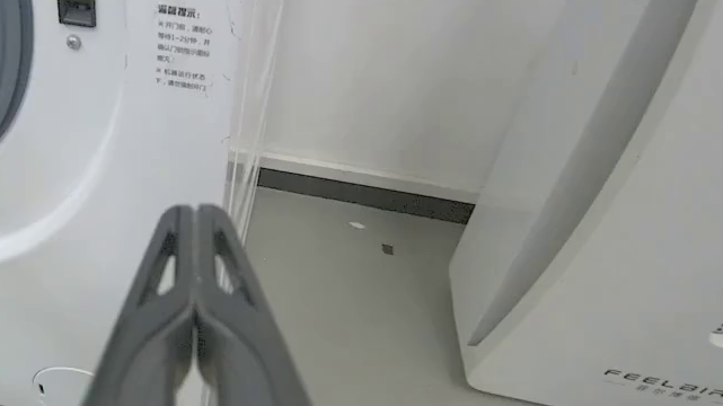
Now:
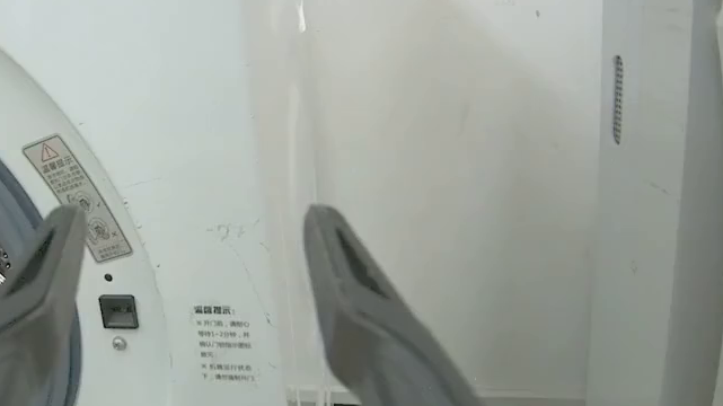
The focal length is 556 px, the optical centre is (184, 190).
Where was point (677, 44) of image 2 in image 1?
out of view
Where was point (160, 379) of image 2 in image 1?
[112, 85]
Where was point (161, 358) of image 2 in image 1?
[116, 59]
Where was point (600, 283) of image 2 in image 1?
[537, 85]
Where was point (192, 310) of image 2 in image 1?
[156, 9]
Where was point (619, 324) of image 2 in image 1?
[541, 122]
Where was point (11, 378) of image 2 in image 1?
on the gripper
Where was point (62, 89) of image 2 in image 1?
out of view
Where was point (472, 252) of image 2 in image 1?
[427, 43]
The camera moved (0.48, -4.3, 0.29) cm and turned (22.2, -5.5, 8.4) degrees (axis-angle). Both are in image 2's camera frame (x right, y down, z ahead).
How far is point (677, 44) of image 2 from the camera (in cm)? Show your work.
In image 1: out of view, so can't triangulate
Depth by eye: about 39.7 cm
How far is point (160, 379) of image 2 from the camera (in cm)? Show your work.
In image 1: (112, 85)
Lens distortion: small
Without the rotation = (112, 85) rotated by (-22.2, 5.5, -8.4) degrees = (167, 310)
Disparity in y = 310 - 379 = -69 px
Pixels from centre = 310 - 190 = 120 px
Depth = (focal length * move down - pixels from centre * move ahead) / disparity = (556 * (-4.3) - 120 * 0.29) / (-69) = (-2390.8 - 34.8) / (-69) = -2425.6 / (-69) = 35.2 cm
